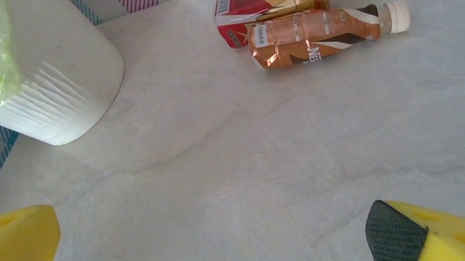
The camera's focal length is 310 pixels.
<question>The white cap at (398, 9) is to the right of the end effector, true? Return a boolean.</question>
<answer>True</answer>
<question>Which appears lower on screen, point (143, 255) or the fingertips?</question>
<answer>Point (143, 255)</answer>
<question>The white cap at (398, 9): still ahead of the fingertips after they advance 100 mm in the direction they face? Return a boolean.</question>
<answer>True</answer>
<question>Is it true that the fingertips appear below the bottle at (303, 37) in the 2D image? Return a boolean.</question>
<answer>True</answer>
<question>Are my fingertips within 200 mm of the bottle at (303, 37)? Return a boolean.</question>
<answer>False</answer>
